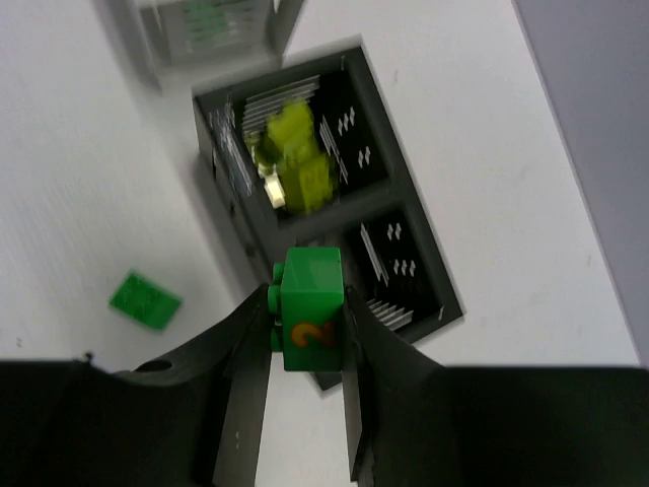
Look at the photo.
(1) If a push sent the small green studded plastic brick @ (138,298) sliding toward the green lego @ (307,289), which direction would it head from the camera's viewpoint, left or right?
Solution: Right
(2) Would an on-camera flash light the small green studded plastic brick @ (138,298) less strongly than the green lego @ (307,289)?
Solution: Yes
